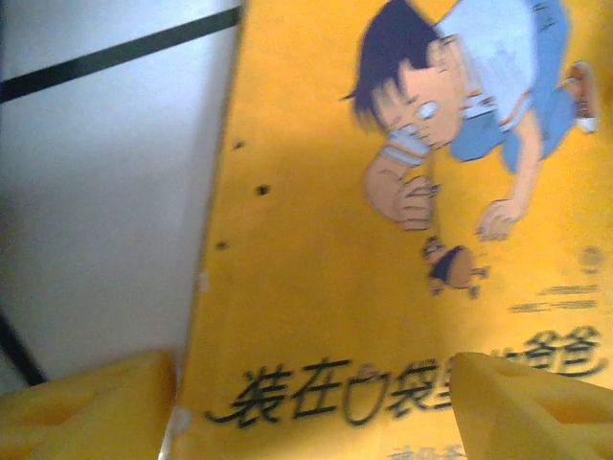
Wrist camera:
Compute the distance along the gripper's forward axis from the finger tips to the book at (383, 240). Use a full sentence.
Answer:
Moving straight along its axis, the tool tip reaches the level of the book at (383, 240) after 0.017 m.
how much to move the arm left or right and up or down so it lines up with the book at (383, 240)
Use a full sentence.
Answer:
The gripper is lined up with the book at (383, 240) once it moves 0.019 m right and 0.027 m up.
